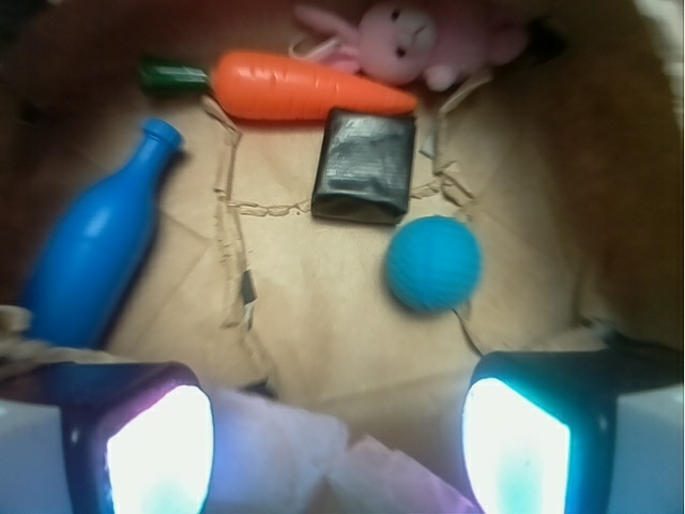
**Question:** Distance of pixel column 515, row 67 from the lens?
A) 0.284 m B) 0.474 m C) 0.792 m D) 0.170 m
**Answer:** D

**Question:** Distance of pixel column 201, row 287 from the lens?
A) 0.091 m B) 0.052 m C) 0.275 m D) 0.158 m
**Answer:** D

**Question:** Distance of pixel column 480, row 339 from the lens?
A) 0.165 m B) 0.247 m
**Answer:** A

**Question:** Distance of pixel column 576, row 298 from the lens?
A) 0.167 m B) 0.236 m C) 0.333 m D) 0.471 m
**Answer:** A

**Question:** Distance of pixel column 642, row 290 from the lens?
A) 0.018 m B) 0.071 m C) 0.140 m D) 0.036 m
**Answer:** C

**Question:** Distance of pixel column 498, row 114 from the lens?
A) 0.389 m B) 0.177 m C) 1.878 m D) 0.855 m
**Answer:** B

